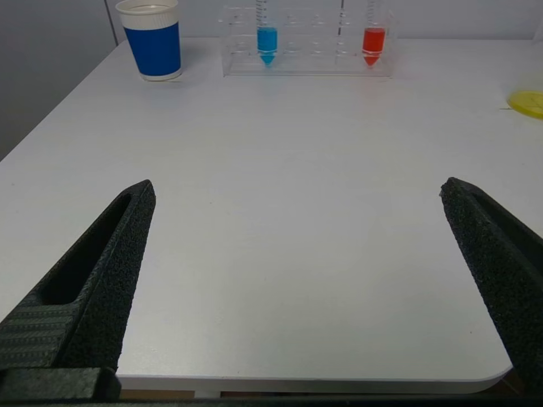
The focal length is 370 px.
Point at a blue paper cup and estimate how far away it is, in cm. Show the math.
Position in the image: (155, 60)
Edge pixels: (129, 41), (178, 38)
Size in the image = √((178 − 129)² + (41 − 38)²) = 49 px
Physical size ≈ 6.3 cm
Depth = focal length × physical size ÷ size in the image = 370 × 6.3 ÷ 49 = 47.6 cm
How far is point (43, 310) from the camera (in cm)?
7.1
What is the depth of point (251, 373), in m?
0.208
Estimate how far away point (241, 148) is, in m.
0.379
